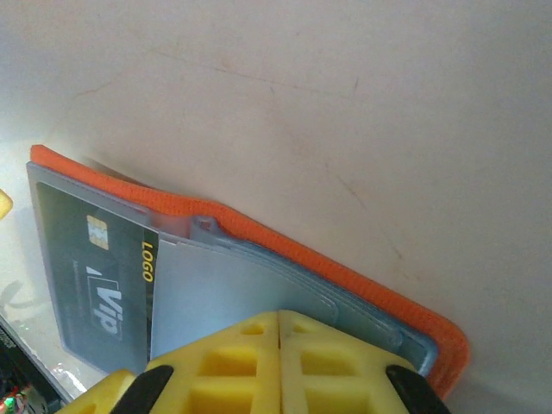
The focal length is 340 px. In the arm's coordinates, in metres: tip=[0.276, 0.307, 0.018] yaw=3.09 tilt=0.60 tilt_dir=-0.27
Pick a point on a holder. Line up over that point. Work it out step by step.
Holder: pixel (343, 270)
Going straight down, the gripper lands at: (290, 316)
Offset right in the picture ≈ 0.016 m
Offset up in the picture ≈ 0.022 m
Picture right, in the arm's axes = (cos(yaw), sin(yaw)) = (cos(3.09), sin(3.09)) = (-0.999, 0.052)
Picture up, in the arm's axes = (-sin(yaw), cos(yaw)) = (-0.052, -0.999)
Move = offset right × picture right + offset up × picture up = 0.016 × (-0.999, 0.052) + 0.022 × (-0.052, -0.999) = (-0.017, -0.021) m
Target = tip + move = (0.276, 0.307) + (-0.017, -0.021) = (0.259, 0.286) m
Length of the move = √((-0.017)² + (-0.021)²) = 0.027 m
Already lined up (within 0.02 m)? 0.027 ≥ 0.02, so no
